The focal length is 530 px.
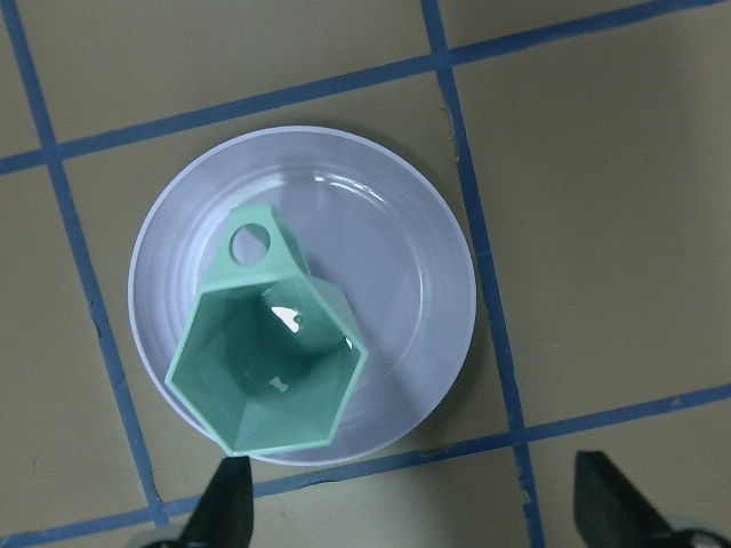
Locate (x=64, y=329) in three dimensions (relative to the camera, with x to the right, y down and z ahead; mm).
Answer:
(-192, 34, 334)

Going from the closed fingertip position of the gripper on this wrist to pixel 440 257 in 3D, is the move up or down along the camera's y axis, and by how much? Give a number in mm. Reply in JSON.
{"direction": "up", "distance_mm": 69}

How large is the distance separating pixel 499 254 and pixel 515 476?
146 millimetres

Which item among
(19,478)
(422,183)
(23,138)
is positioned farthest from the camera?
(19,478)

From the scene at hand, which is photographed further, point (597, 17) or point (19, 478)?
point (19, 478)

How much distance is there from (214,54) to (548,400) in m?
0.295

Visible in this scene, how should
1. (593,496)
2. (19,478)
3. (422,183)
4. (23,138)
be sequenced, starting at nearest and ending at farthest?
1. (593,496)
2. (422,183)
3. (23,138)
4. (19,478)

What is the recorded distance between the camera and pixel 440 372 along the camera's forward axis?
0.318m

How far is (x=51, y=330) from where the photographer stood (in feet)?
1.096

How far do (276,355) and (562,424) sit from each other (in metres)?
0.187

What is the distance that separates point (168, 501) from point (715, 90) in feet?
1.402

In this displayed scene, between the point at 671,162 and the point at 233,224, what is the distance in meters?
0.259

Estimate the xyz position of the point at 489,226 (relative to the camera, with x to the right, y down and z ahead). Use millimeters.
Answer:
(74, -30, 324)

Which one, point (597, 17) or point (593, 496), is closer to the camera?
point (593, 496)

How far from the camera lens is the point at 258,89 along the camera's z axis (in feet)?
1.032

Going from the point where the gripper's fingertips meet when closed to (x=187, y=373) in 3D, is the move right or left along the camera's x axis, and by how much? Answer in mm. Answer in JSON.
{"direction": "left", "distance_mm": 93}

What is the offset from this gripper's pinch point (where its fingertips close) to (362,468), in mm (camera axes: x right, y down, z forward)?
(-16, 68, 185)

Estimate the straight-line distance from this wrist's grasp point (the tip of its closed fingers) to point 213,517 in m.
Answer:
0.065

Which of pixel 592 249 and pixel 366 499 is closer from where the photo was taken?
pixel 592 249

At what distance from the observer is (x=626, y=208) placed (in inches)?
12.68

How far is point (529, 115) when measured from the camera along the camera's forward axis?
31.6 centimetres

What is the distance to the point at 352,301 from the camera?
0.327m

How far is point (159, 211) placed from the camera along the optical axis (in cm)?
29.9

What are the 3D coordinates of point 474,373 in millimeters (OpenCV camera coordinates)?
(67, 62, 336)

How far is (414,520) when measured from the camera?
34.9cm

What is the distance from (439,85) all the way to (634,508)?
0.258 m

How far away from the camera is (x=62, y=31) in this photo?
0.311 m
